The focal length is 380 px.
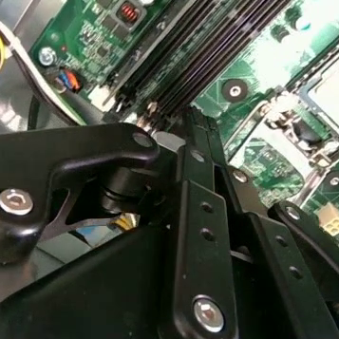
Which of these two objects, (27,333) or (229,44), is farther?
(229,44)

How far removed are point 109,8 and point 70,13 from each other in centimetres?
1.7

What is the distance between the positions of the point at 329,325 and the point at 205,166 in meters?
0.057

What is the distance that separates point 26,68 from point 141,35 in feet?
0.168

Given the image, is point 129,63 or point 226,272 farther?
point 129,63

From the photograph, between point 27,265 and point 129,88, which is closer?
point 27,265

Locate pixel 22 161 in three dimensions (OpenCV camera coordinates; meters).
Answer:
(-0.033, -0.002, 0.084)

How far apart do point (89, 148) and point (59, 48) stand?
84 mm

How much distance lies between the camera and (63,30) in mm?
159

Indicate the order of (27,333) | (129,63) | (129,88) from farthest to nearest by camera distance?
1. (129,88)
2. (129,63)
3. (27,333)

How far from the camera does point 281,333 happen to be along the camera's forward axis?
0.247 feet

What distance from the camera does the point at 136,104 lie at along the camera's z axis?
0.548 feet

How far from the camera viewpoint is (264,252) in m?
0.091

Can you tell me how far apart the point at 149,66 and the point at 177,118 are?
0.085 ft

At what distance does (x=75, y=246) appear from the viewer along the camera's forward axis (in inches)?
9.49

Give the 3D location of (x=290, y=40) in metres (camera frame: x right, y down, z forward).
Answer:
(0.051, -0.054, 0.156)

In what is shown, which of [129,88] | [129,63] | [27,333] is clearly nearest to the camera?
[27,333]

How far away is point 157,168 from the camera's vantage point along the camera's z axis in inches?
4.57

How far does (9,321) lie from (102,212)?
58 millimetres

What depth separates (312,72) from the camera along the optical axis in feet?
0.539

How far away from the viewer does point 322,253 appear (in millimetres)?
110

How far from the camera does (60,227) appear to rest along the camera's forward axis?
0.102 meters

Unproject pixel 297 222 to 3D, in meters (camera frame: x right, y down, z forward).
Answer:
(0.040, 0.017, 0.119)
